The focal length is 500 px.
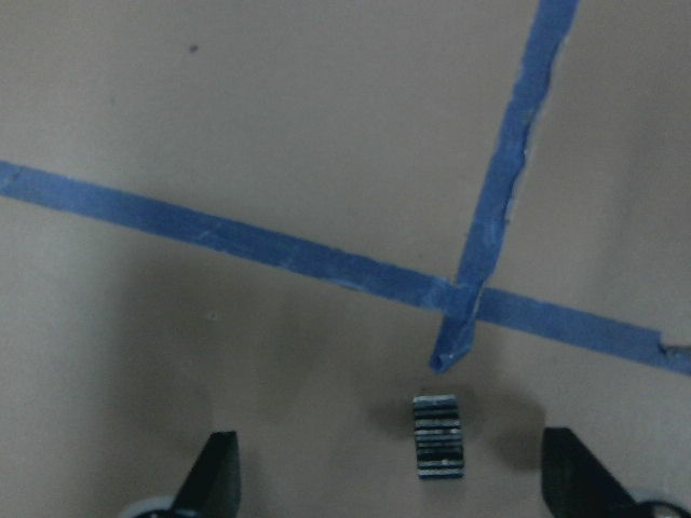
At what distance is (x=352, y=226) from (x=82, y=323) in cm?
8.8

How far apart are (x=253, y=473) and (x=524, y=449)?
3.25 inches

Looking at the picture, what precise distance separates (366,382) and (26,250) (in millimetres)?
110

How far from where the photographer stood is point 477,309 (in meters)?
0.144

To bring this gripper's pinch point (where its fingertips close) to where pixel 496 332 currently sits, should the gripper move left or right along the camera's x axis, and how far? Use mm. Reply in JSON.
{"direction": "right", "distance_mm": 30}

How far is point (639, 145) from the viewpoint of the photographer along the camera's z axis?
13.5cm

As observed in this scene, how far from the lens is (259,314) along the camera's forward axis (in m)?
0.149

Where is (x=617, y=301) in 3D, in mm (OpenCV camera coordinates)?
(76, 11, 141)

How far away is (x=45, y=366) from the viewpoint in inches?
6.14

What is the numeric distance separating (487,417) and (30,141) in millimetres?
157

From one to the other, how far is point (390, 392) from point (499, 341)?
0.115 ft

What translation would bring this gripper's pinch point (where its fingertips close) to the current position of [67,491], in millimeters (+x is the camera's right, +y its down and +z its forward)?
(-103, 17, 1)

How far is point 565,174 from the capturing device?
0.137 meters

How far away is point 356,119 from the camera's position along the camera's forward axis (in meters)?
0.139

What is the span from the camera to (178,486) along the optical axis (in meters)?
0.158

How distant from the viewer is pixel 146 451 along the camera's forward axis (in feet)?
0.515

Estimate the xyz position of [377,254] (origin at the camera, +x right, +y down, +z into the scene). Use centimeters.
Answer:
(0.8, -0.2, 14.4)

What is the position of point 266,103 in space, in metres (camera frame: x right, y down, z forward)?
(-0.023, -0.044, 0.141)

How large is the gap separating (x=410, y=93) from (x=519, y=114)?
0.030 m

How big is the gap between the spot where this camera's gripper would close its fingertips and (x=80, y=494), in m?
0.100

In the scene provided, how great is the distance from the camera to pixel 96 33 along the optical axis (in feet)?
0.465
